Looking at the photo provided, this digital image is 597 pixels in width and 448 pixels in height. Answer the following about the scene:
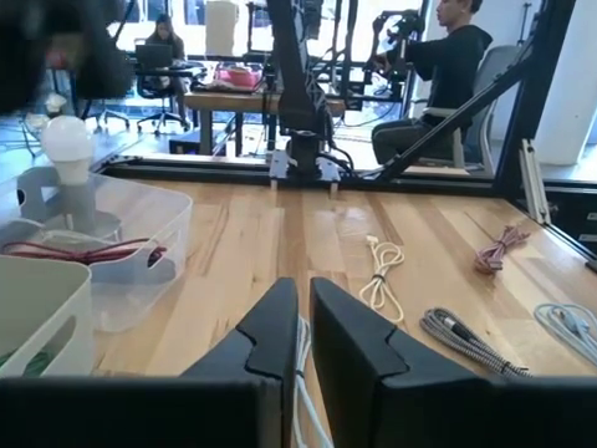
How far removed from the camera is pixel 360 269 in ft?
1.566

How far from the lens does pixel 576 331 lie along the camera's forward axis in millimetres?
392

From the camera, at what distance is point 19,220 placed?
0.466m

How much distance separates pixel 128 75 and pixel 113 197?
37.8 centimetres

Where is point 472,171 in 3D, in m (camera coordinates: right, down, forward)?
(0.348, -0.107, 0.842)

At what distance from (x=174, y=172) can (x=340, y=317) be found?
0.703m

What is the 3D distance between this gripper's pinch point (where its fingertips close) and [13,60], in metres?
0.194

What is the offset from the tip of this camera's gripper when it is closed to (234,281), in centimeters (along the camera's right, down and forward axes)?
(-7.2, 4.2, 32.3)

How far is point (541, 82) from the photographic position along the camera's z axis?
2.211 feet

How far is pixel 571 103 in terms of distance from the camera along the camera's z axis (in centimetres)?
362.1

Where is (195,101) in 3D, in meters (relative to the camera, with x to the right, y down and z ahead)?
(-0.490, -0.582, 1.887)

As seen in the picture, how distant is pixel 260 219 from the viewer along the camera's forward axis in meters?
0.595

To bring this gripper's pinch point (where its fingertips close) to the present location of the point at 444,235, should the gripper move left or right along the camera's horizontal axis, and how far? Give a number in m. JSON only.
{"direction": "right", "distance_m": 0.204}

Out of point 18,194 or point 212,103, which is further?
point 212,103

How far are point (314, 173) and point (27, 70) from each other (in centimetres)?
56.6

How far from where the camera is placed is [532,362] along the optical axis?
0.352 meters

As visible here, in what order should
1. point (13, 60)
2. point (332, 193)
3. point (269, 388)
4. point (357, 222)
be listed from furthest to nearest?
point (332, 193) > point (357, 222) > point (13, 60) > point (269, 388)

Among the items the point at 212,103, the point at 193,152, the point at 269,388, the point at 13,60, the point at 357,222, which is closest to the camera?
the point at 269,388

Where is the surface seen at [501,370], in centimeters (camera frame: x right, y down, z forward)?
(15.7, 11.3, 32.2)

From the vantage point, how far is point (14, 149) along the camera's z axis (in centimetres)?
364.9

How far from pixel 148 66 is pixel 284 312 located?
390.9cm

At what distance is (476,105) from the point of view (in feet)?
2.259

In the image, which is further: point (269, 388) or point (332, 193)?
point (332, 193)

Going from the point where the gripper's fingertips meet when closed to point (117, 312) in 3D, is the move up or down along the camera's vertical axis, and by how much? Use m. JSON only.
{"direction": "down", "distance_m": 0.061}

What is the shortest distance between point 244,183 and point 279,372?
0.690 meters

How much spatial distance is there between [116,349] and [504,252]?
1.573 ft

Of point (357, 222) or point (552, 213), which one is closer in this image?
point (357, 222)
